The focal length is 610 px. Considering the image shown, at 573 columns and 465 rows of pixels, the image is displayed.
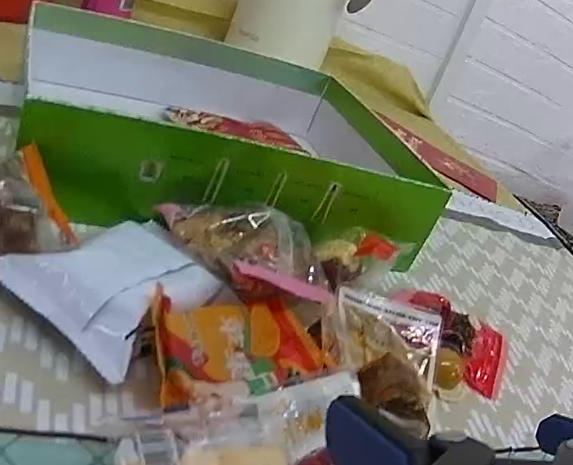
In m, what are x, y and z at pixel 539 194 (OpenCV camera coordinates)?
(0.536, -0.082, 1.200)

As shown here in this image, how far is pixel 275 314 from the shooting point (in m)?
0.299

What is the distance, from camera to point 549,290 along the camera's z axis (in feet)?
1.772

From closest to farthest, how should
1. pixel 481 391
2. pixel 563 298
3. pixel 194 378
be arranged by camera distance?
pixel 194 378 → pixel 481 391 → pixel 563 298

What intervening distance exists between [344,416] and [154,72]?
0.427m

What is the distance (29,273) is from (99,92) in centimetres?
28.6

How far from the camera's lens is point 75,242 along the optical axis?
26.0 centimetres

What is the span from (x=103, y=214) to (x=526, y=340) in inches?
12.53

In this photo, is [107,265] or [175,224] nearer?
[107,265]

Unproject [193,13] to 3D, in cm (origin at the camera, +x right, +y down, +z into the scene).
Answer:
(-11.9, -30.3, 79.5)

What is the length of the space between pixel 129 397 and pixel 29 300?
0.059 m

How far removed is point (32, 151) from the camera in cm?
28.2

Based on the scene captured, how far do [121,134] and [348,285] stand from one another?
0.484 ft

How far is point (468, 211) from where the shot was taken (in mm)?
621

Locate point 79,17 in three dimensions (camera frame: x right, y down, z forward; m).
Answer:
(-0.161, -0.176, 0.449)

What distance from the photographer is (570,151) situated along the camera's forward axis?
1163 mm

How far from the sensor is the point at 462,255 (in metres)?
0.513

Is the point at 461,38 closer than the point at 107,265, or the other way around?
the point at 107,265

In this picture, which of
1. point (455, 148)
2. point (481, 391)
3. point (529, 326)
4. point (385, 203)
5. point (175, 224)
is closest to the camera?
point (175, 224)

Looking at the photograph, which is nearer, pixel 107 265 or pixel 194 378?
pixel 194 378

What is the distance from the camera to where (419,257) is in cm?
47.0

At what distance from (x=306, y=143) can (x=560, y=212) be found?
72.9 centimetres

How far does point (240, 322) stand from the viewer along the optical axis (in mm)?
271
